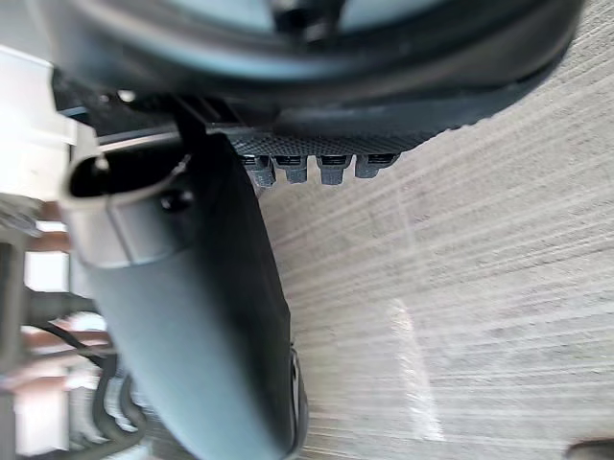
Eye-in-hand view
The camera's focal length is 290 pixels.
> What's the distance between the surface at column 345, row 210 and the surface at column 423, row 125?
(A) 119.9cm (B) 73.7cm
(B)
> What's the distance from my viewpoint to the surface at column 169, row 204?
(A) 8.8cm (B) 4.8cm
(B)
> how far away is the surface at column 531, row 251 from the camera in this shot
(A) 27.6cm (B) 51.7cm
(B)
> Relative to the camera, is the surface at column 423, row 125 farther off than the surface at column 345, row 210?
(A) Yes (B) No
(B)
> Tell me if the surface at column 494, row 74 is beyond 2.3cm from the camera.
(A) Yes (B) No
(A)
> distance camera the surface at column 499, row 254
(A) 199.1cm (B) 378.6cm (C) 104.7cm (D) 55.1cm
(D)
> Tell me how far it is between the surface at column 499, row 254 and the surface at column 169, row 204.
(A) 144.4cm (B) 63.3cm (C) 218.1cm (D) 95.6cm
(B)
